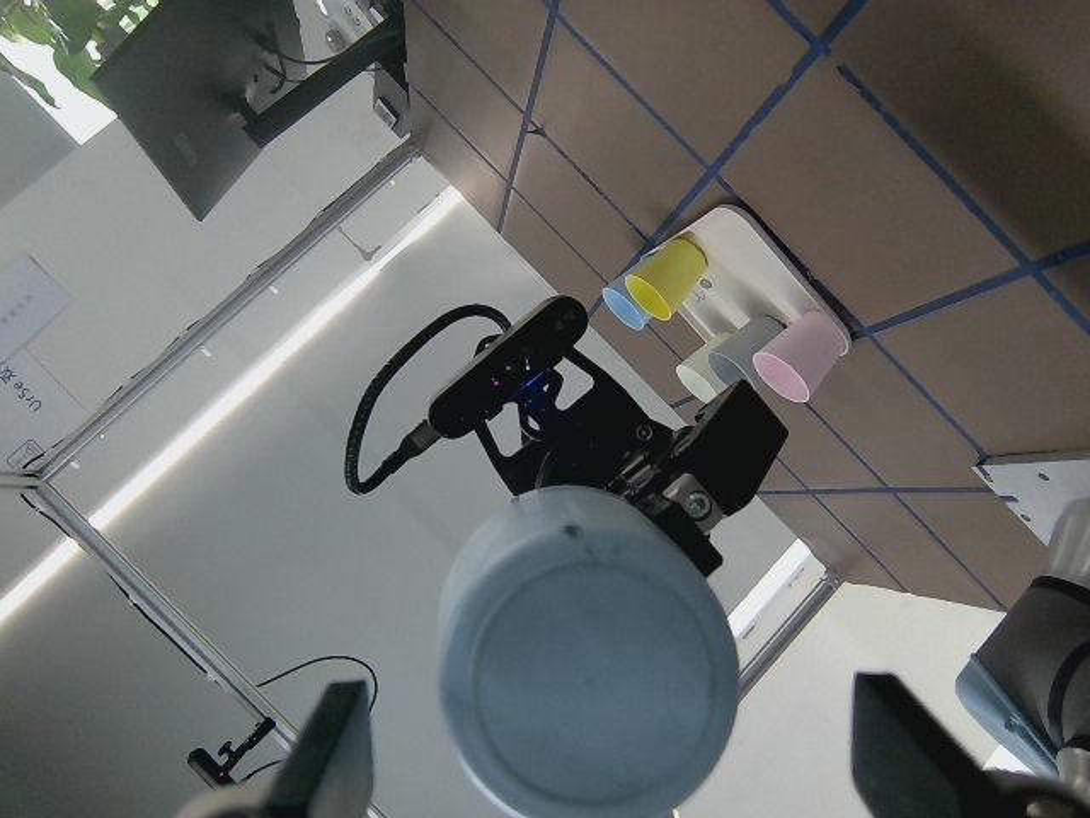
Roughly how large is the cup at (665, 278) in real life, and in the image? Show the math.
Actual span ≈ 10.3 cm
Endpoints: (639, 305), (698, 246)
Apparent span = √((698 - 639)² + (305 - 246)²) = 83 px
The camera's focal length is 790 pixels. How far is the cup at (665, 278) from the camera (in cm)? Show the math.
Distance from the camera = focal length · actual span / apparent span = 790 · 10.3 / 83 = 98.0 cm
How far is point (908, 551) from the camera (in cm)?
119.8
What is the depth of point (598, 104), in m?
0.910
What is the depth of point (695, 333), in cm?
119.0
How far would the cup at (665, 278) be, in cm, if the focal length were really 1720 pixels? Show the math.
Distance from the camera = focal length · actual span / apparent span = 1720 · 10.3 / 83 = 213.4 cm
